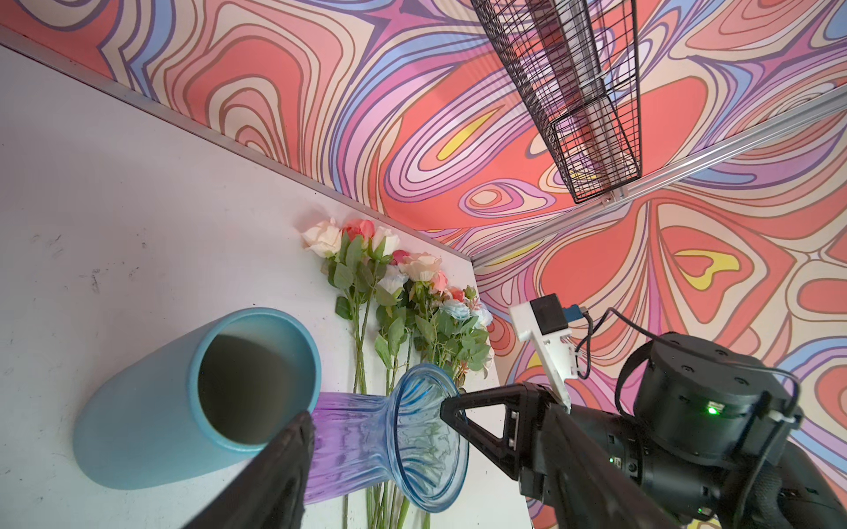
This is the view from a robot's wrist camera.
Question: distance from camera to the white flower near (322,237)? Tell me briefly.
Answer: Looks like 17.8 inches.

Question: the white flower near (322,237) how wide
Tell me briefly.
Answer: Something like 2.2 inches.

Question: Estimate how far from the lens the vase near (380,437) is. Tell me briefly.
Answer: Roughly 9.1 inches from the viewpoint.

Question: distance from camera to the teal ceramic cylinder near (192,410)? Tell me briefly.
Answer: Close to 5.2 inches.

